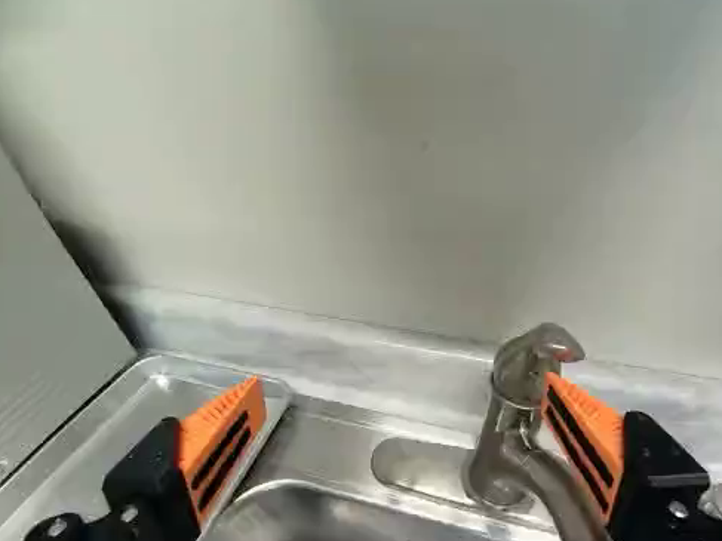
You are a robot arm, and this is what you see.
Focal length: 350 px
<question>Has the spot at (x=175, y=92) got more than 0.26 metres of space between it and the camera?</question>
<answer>Yep</answer>
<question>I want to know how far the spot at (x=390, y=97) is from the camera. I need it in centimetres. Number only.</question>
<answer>28.3</answer>
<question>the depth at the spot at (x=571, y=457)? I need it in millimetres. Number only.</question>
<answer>136</answer>
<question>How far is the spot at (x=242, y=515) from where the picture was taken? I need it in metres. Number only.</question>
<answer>0.355</answer>
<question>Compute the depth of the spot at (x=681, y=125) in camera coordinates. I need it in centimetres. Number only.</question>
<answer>22.2</answer>
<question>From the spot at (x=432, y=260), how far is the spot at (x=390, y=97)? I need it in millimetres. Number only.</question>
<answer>144</answer>
